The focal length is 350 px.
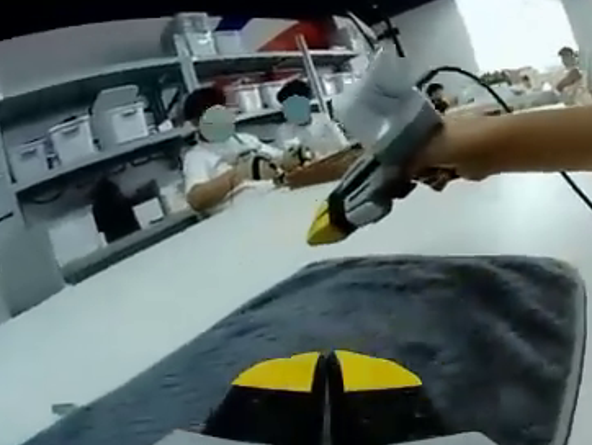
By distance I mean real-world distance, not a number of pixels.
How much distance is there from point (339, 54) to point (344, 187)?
3982 millimetres

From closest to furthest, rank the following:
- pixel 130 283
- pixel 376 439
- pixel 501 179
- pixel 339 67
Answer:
1. pixel 376 439
2. pixel 501 179
3. pixel 130 283
4. pixel 339 67

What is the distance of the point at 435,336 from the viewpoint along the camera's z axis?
22.1 cm

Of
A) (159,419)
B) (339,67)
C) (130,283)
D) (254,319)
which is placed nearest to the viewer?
(159,419)

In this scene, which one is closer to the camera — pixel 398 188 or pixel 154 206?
pixel 398 188

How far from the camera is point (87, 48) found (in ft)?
7.48

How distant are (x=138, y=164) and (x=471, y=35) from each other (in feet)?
15.33

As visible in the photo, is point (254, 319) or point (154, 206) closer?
point (254, 319)

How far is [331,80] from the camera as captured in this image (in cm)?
367.0

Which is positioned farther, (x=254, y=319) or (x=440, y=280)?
(x=254, y=319)

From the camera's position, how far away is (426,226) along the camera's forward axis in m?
0.44

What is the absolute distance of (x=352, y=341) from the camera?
25.4cm

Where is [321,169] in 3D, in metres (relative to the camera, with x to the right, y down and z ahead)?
(0.085, -0.179, 1.165)

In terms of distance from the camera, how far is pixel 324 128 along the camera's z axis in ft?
7.39

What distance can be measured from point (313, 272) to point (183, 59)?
246.0cm

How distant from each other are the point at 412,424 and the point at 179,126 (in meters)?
2.62

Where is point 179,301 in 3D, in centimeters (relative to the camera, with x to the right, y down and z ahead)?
(-17.0, 11.6, 47.7)

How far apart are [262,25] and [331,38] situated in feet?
3.53

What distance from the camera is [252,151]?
1.58 metres

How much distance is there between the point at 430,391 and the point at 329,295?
0.586ft

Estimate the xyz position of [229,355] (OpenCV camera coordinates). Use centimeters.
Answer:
(-6.0, 11.8, 28.9)

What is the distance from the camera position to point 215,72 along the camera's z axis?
114.40 inches

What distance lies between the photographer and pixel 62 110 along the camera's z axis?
212.1 centimetres
